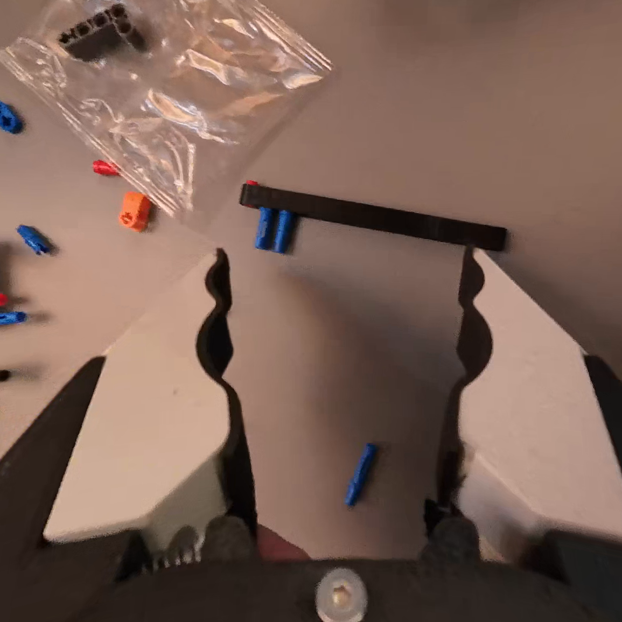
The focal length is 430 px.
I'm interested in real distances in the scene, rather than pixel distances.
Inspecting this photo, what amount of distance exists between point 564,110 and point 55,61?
21.0 cm

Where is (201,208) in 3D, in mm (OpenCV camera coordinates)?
(-44, -43, 182)

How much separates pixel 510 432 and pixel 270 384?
4.61 inches

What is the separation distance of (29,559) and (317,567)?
3.8 centimetres

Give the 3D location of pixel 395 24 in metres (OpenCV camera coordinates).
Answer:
(0.035, -0.114, 0.166)

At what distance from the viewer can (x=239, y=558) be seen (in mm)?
58

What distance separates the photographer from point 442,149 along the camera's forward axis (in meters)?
0.164

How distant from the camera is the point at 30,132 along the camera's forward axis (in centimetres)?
19.5

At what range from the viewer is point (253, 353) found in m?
0.178

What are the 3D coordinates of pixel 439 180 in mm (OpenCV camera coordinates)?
(51, -51, 164)

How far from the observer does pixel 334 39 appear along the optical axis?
0.171m

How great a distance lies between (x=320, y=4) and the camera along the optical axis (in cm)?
17.2

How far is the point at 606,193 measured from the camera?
15.3 centimetres

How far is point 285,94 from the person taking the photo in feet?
0.573

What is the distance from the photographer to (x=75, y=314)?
0.631 ft
